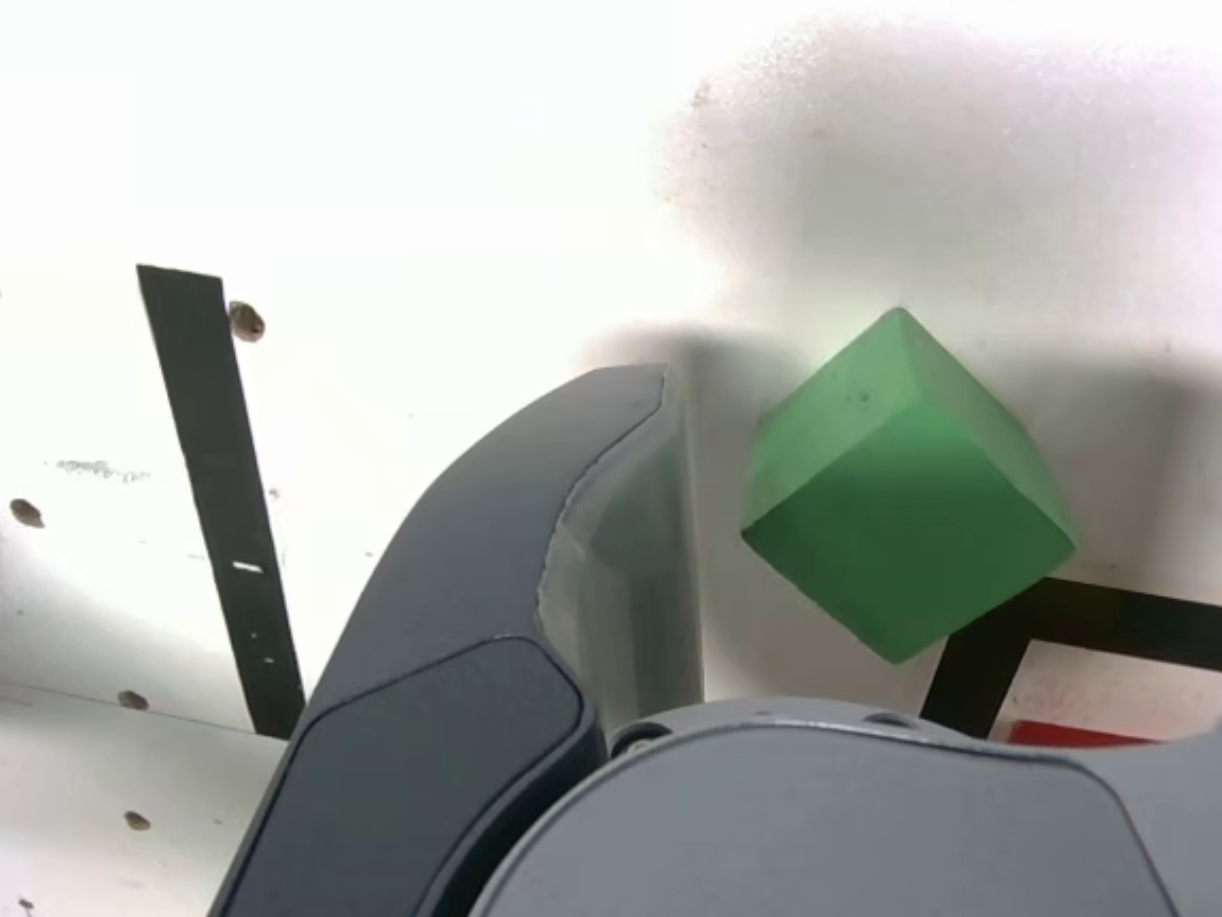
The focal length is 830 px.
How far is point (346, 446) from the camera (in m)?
0.194
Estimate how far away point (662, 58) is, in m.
0.142
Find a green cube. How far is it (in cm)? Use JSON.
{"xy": [902, 499], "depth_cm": 13.1}
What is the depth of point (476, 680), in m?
0.073
